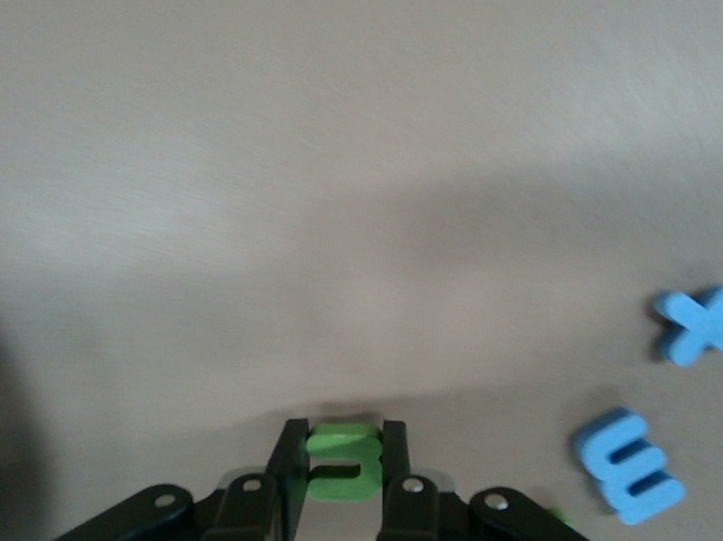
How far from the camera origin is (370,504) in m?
0.172

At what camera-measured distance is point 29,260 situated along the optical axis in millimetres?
169

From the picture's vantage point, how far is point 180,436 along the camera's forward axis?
173mm

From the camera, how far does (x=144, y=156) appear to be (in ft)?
0.532

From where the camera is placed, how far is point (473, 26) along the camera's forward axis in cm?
15.2

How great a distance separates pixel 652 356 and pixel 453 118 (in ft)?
0.344

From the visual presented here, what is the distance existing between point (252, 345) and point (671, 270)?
143 millimetres

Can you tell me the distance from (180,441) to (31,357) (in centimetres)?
6.0

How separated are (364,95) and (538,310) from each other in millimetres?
91

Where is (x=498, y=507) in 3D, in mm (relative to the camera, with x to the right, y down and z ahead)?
(31, 53, 105)

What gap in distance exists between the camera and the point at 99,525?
10.1cm

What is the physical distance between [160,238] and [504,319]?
0.119 meters

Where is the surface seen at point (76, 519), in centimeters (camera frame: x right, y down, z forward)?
(-10.5, 9.2, 17.8)

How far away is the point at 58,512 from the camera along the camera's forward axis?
17.8 centimetres

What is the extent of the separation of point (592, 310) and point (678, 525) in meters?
0.087

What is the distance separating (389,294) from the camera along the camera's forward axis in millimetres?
163

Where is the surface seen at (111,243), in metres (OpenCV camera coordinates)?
(-0.085, -0.009, 0.166)

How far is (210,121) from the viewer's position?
16.0 centimetres
